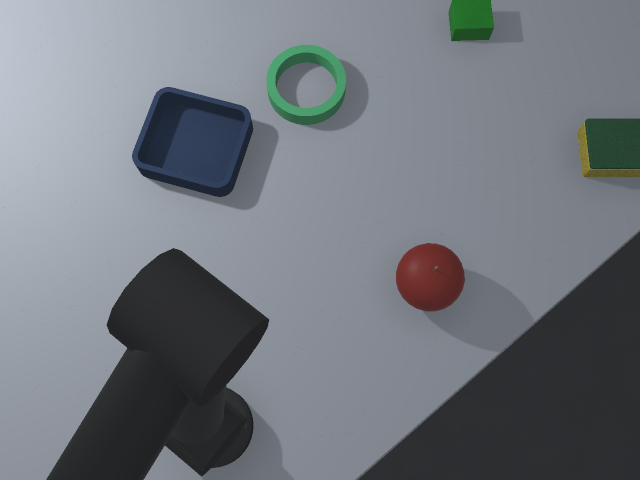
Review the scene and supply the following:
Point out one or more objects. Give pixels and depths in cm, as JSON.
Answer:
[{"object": "tray", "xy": [193, 141], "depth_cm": 86.8}]

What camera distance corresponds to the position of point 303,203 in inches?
33.42

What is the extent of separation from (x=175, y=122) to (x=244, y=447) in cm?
39.9

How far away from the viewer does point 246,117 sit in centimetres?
84.6

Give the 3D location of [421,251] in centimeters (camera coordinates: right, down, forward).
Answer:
(11.0, 1.2, 76.7)

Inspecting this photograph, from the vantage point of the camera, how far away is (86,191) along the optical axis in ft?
2.800

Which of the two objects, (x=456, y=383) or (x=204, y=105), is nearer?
(x=456, y=383)

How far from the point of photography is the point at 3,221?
0.843 m

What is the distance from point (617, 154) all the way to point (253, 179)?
43.1 centimetres

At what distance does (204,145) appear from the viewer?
0.867 meters

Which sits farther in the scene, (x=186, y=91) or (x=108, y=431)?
(x=186, y=91)

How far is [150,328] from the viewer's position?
0.398 m

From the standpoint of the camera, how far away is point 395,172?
0.860 meters

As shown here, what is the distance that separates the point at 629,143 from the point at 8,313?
748 mm

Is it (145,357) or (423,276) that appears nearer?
(145,357)

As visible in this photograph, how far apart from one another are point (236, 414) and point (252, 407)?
5.49 inches

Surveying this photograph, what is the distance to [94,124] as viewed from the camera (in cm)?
87.8

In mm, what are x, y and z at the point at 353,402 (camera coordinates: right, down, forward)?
(37, 179, 783)
